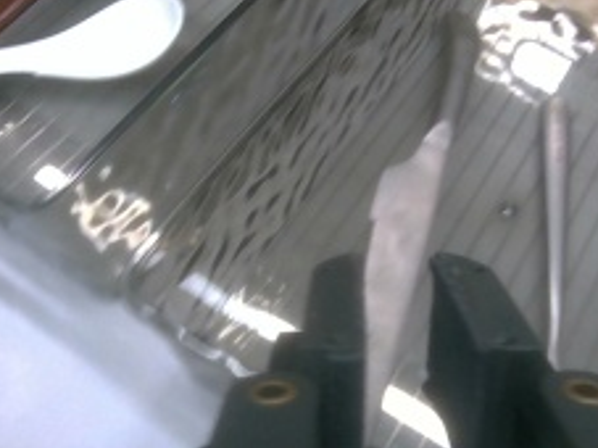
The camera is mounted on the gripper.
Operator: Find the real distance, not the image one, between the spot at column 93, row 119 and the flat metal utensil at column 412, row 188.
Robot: 0.143 m
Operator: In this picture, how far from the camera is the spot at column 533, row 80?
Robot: 0.273 m
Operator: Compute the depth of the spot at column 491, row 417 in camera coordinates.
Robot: 0.074 m
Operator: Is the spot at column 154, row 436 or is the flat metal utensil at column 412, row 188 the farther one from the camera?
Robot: the flat metal utensil at column 412, row 188
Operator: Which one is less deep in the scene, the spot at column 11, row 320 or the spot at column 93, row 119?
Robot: the spot at column 11, row 320
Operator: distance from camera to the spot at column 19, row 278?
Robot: 0.230 m
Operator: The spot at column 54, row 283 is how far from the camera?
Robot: 0.229 m
